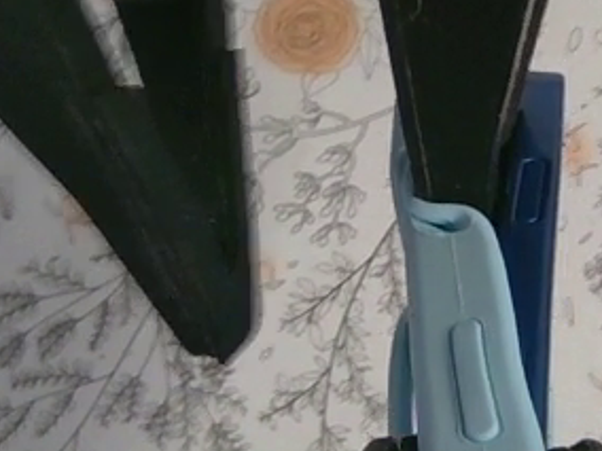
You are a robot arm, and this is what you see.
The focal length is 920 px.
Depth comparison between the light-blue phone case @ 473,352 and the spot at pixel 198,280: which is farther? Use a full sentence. As for the light-blue phone case @ 473,352 and the spot at pixel 198,280, the farther away is the spot at pixel 198,280.
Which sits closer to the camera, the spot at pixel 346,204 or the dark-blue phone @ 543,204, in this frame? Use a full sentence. When the spot at pixel 346,204 and the dark-blue phone @ 543,204 are compared by distance to the camera, the closer is the dark-blue phone @ 543,204.
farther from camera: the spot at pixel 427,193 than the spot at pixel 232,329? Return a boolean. false
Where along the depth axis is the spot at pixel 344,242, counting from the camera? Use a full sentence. The spot at pixel 344,242 appears at a camera distance of 13.3 in.
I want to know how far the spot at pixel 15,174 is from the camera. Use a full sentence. The distance between the camera and the spot at pixel 15,174 comes out to 13.6 in.
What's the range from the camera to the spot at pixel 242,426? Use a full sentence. In camera coordinates, the spot at pixel 242,426 has a depth of 12.8 in.
